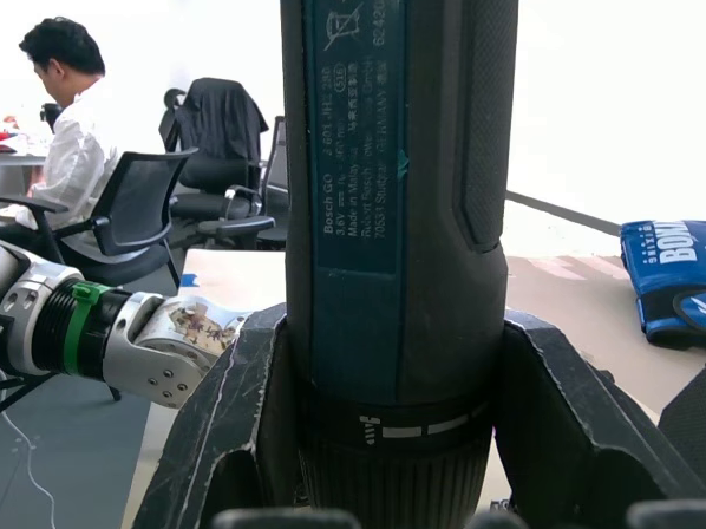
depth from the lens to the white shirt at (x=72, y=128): 135 cm
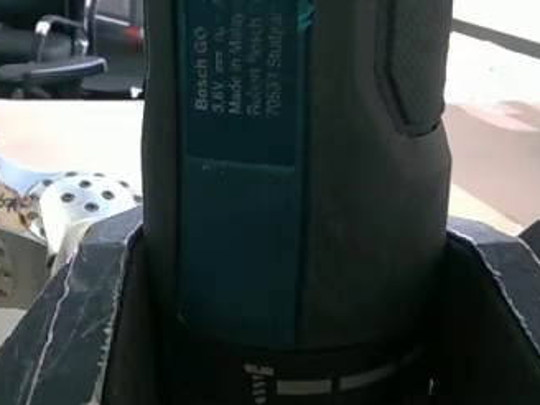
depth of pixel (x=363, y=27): 6 cm
